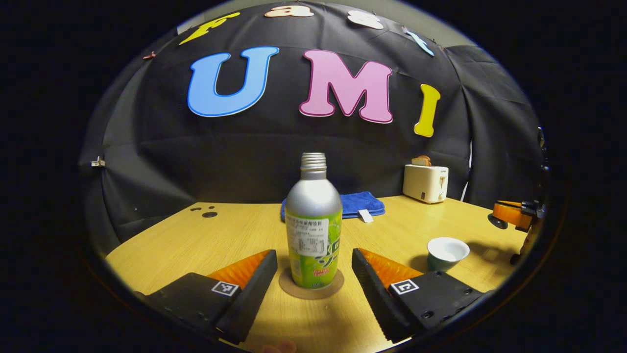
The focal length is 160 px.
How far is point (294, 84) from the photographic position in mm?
388

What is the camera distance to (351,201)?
529 millimetres

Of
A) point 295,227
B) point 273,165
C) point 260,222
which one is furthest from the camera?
point 273,165

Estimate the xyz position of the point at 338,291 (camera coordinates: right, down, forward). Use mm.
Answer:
(32, 162, 148)

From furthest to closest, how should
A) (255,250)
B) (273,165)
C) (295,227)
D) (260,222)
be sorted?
(273,165) → (260,222) → (255,250) → (295,227)

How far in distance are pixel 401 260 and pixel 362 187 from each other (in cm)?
38.6

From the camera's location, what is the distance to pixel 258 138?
1.426ft

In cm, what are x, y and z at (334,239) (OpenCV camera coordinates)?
(2.2, 6.7, 14.2)

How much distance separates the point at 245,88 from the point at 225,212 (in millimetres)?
444

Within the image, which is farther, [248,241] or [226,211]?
[226,211]

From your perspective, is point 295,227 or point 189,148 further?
point 189,148

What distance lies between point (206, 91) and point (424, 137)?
33.92 inches

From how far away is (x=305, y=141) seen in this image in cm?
46.3

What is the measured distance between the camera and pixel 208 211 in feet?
1.443

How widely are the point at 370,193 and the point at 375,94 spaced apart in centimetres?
41.9

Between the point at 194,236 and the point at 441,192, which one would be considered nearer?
the point at 194,236

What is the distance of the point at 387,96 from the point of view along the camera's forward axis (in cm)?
44.2

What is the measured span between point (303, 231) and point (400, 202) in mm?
558

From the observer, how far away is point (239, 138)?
0.422 metres

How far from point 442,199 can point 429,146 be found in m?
0.277

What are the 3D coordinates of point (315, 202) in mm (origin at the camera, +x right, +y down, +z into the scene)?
(2, 23, 132)

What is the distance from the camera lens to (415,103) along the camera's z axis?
47.3 centimetres

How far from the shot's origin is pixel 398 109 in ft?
1.546
